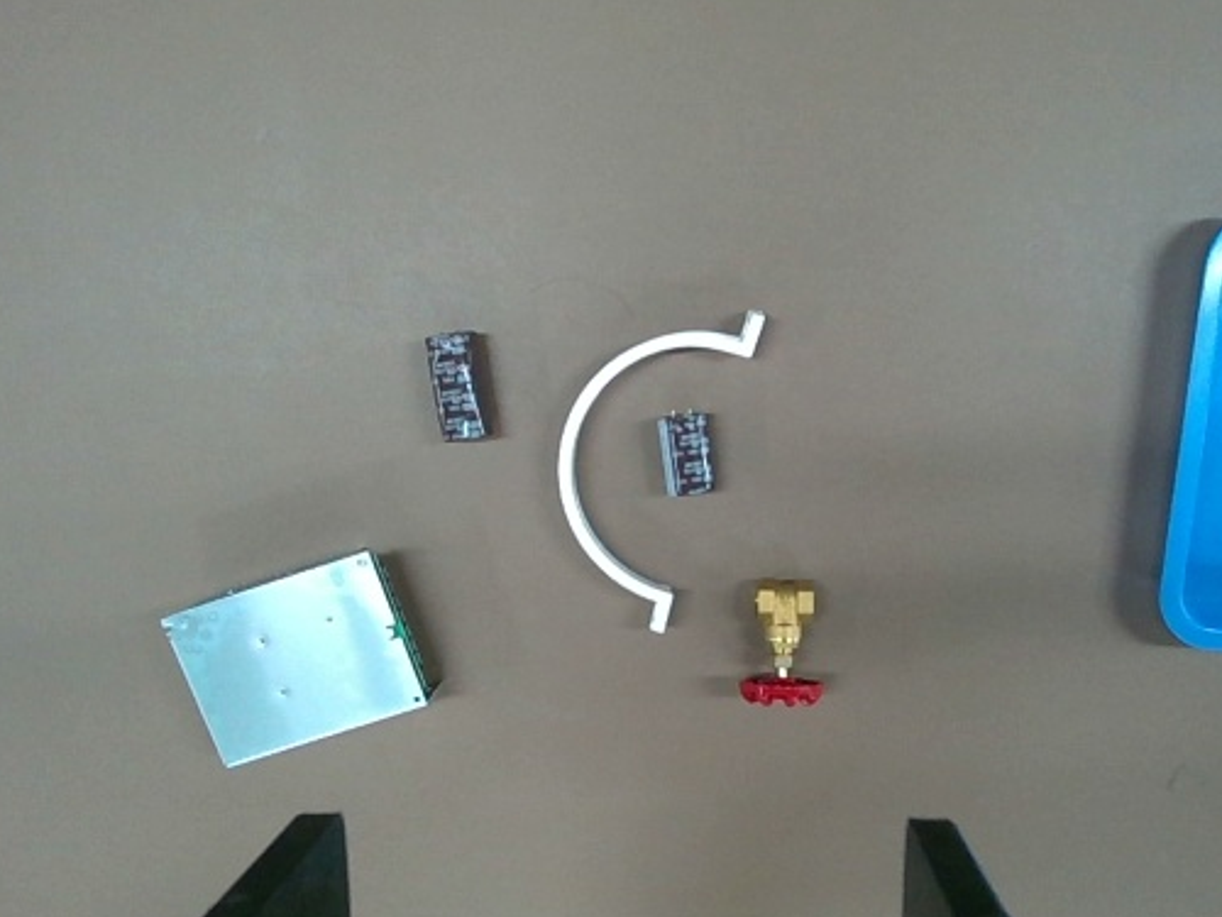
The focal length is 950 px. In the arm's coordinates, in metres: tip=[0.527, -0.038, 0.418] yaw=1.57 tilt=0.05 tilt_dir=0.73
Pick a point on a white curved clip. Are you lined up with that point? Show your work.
White curved clip: at (690, 341)
Going straight down, the gripper lands at: (645, 527)
Offset right in the picture ≈ 0.029 m
Offset up in the picture ≈ 0.111 m
Picture right, in the arm's axes = (cos(yaw), sin(yaw)) = (cos(1.57), sin(1.57)) = (0.001, 1.000)
Picture up, in the arm's axes = (-sin(yaw), cos(yaw)) = (-1.000, 0.001)
Move = offset right · picture right + offset up · picture up = 0.029 · (0.001, 1.000) + 0.111 · (-1.000, 0.001) = (-0.111, 0.029) m
Goal = tip + move = (0.527, -0.038) + (-0.111, 0.029) = (0.416, -0.009) m
Distance to move = √((-0.111)² + 0.029²) = 0.115 m
Lined up (within 0.02 m)? 0.115 ≥ 0.02, so no
